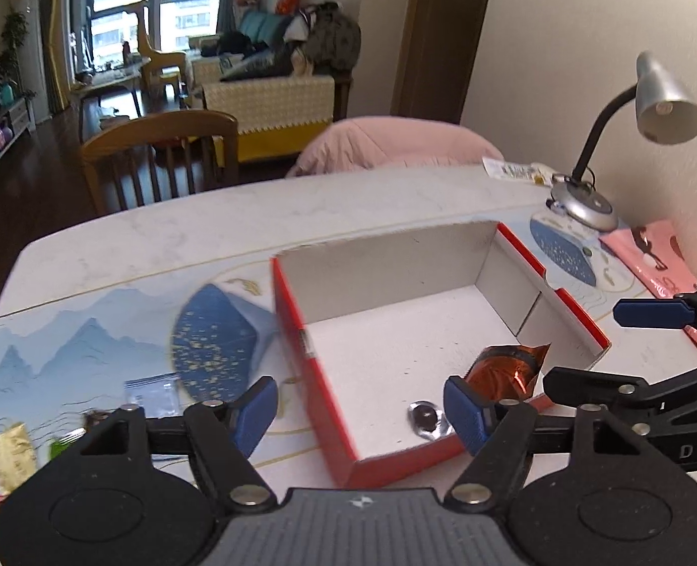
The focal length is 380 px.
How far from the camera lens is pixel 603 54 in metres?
0.684

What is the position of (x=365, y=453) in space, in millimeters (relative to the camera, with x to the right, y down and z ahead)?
(15, 158, 323)

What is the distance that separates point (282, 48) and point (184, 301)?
2.090 meters

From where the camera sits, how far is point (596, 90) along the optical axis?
0.748 meters

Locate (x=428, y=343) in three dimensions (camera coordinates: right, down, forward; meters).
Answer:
(0.093, 0.070, 0.428)

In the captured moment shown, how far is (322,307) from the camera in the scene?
0.422m

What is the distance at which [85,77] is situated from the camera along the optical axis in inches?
97.29

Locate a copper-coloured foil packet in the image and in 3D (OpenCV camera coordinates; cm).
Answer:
(509, 368), at (15.4, 8.2, 33.1)

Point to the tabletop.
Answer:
(164, 230)

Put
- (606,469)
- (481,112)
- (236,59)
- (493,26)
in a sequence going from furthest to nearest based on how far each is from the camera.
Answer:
1. (236,59)
2. (481,112)
3. (493,26)
4. (606,469)

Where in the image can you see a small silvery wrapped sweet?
(426,417)

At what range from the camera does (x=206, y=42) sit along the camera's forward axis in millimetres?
3388

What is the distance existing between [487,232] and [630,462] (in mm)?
415

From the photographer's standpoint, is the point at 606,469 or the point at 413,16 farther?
the point at 413,16

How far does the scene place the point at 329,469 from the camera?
30.4 cm

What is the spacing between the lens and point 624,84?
0.663m

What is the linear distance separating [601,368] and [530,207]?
0.402 metres

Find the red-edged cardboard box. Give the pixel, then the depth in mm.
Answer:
[315, 361], 271 mm

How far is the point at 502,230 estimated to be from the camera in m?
0.432

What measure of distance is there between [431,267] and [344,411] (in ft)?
0.665
